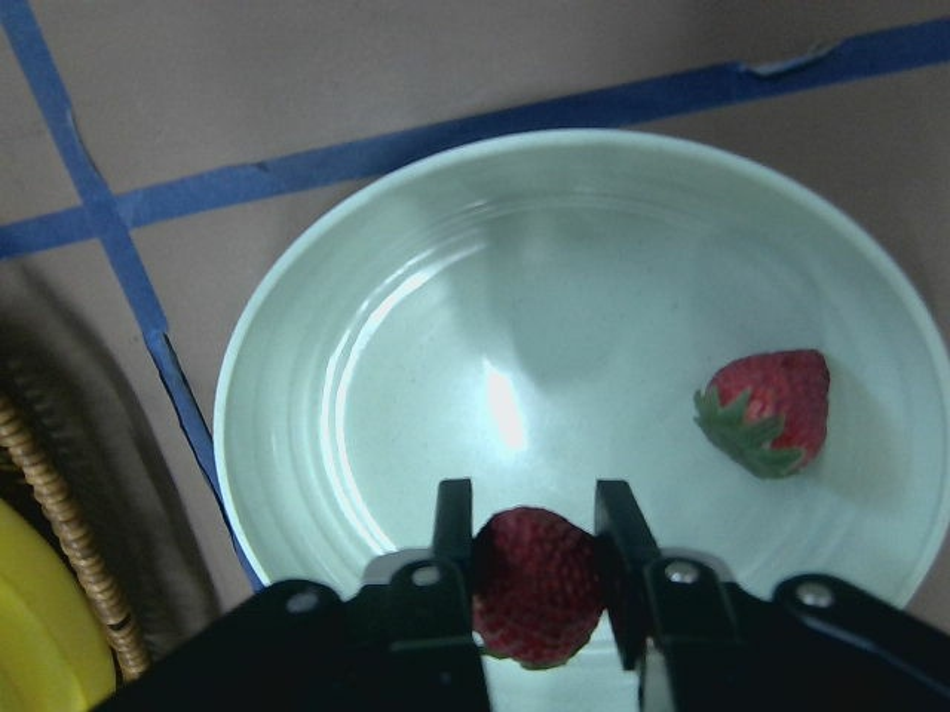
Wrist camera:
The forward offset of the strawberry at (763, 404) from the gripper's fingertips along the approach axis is 1.5 centimeters.
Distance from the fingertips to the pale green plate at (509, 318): 5.6 centimeters.
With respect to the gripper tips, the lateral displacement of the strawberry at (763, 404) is 5.5 centimeters right.
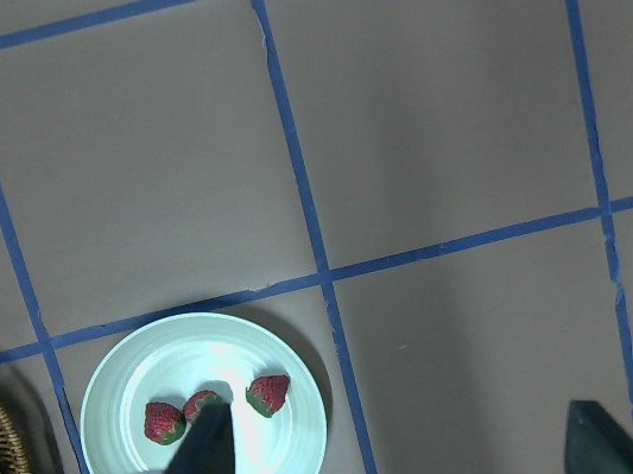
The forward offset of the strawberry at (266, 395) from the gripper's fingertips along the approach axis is 26.3 centimeters.
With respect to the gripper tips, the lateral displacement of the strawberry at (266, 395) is 9.0 centimeters left.
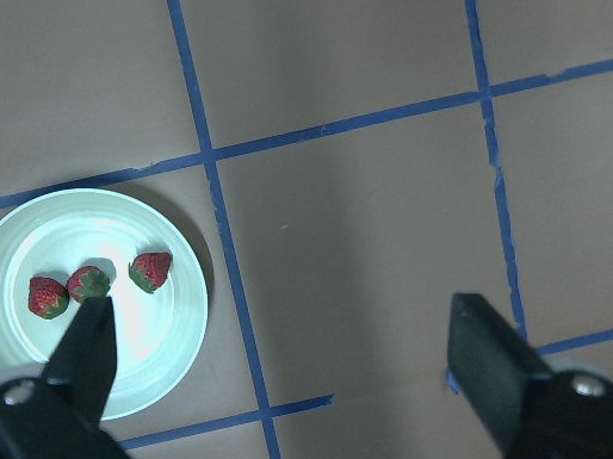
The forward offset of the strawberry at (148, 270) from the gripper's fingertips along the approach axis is 27.3 centimeters.
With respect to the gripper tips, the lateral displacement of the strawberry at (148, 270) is 9.2 centimeters left.
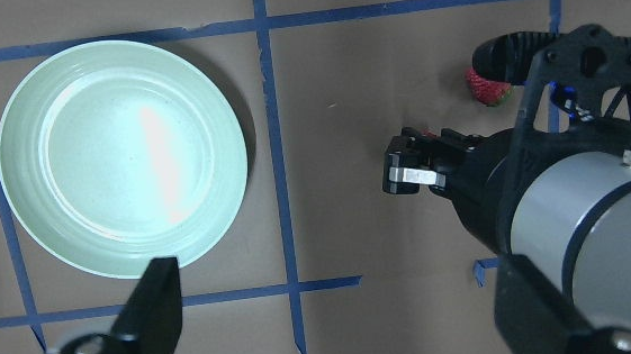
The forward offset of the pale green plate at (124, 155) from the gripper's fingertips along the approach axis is 27.4 centimeters.
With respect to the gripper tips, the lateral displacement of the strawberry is 13.3 centimeters right.
